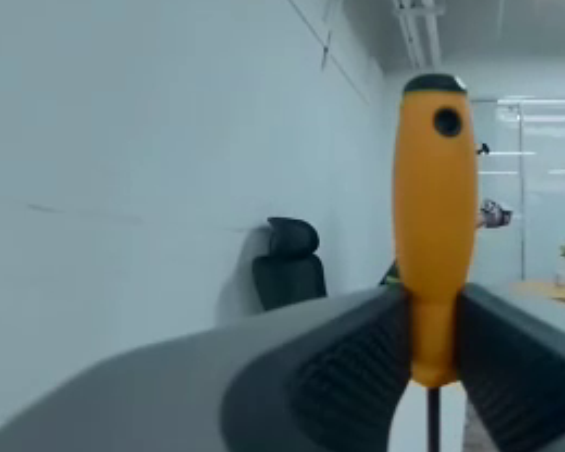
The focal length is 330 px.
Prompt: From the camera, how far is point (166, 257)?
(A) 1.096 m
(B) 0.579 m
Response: A

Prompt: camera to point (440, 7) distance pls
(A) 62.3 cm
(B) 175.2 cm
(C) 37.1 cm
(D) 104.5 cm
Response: B

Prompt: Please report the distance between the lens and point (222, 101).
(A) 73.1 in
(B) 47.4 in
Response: B

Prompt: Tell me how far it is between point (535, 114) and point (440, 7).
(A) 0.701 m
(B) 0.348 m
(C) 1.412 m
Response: C

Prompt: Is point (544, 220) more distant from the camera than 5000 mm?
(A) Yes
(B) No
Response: B

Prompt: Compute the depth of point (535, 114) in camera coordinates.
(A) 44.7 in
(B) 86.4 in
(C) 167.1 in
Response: B

